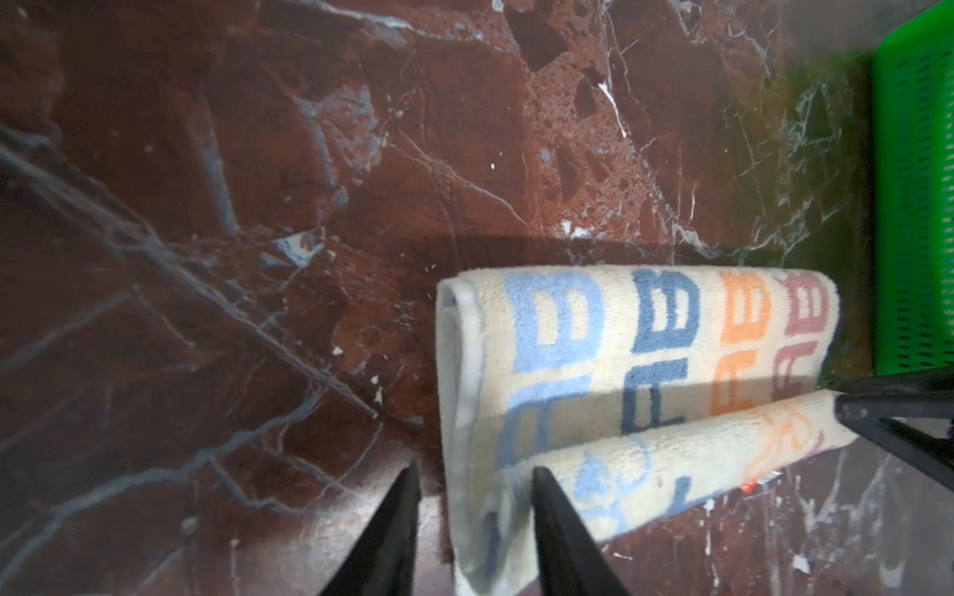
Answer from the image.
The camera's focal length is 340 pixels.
- The towel at (614, 375) is to the right of the end effector, true? Reply YES or NO.
- YES
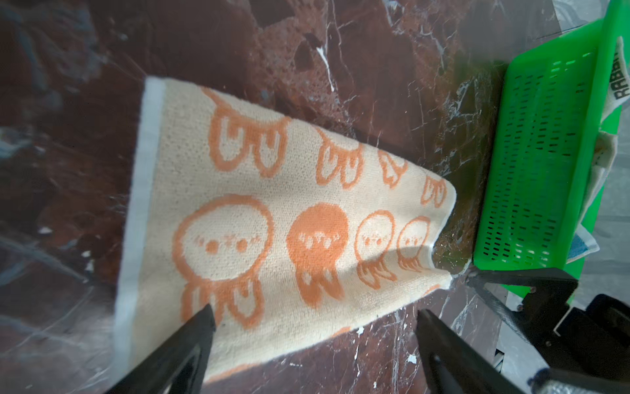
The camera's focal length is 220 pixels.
- The towel at (285, 225) is to the right of the end effector, true? Reply YES or NO.
- NO
